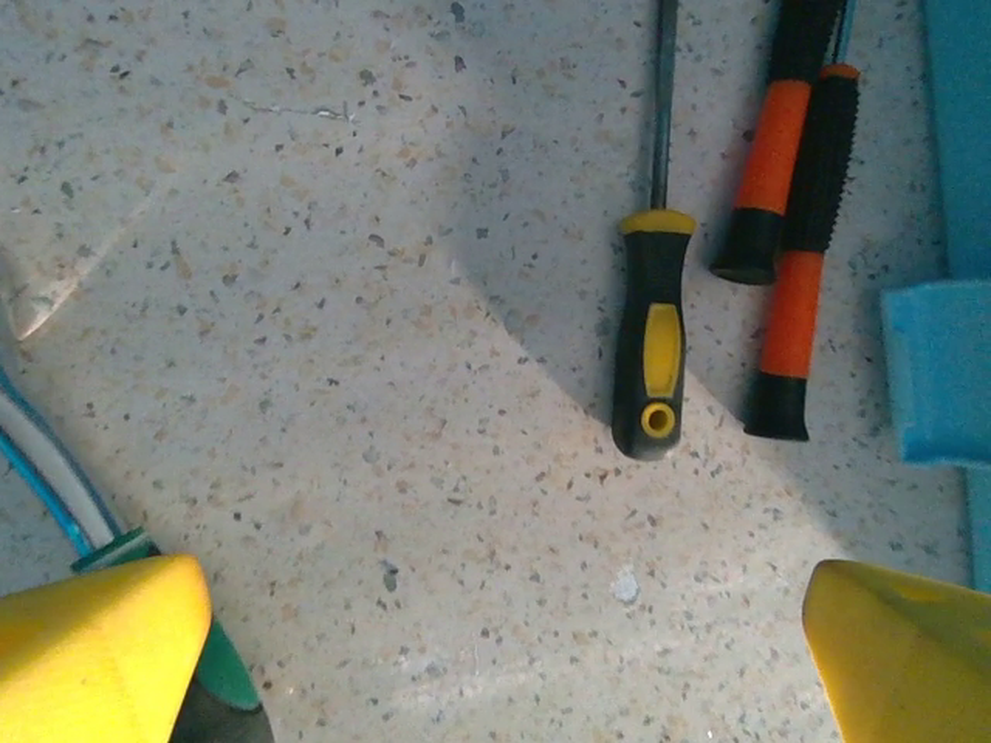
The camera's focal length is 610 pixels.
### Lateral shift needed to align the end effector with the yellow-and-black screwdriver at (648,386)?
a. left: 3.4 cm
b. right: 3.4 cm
b

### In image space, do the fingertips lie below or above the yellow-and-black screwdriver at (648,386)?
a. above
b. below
b

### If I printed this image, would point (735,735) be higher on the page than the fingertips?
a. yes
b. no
b

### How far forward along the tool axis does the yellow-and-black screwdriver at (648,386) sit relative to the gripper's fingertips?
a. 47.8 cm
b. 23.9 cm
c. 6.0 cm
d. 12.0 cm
c

